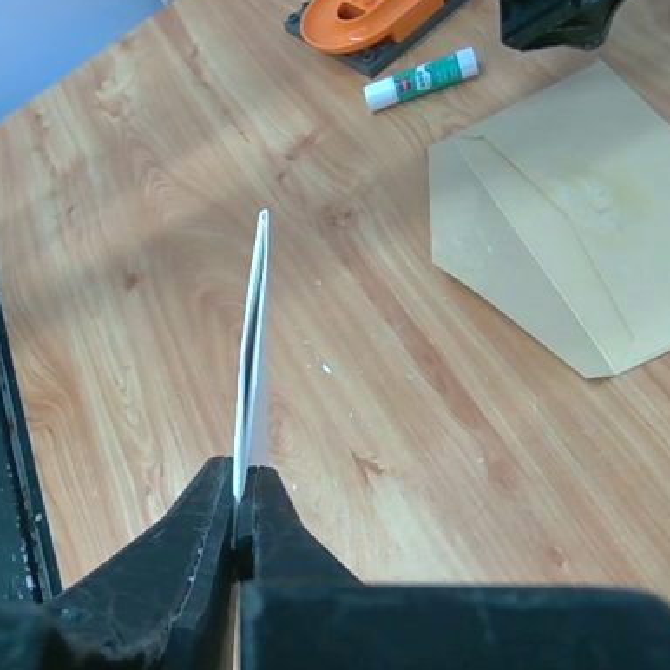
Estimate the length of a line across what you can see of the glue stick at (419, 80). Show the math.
Actual size ≈ 8.2 cm
Endpoints: (365, 100), (476, 60)
Size in pixels = √((476 − 365)² + (100 − 60)²) = 118 px
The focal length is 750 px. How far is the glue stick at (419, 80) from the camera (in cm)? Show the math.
Distance from the camera = focal length × actual size ÷ size in pixels = 750 × 8.2 ÷ 118 = 52.1 cm
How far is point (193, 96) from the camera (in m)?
0.675
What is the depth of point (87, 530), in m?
0.480
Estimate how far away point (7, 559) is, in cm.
49.3
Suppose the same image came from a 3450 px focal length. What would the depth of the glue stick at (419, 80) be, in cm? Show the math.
Distance from the camera = focal length × actual size ÷ size in pixels = 3450 × 8.2 ÷ 118 = 239.7 cm
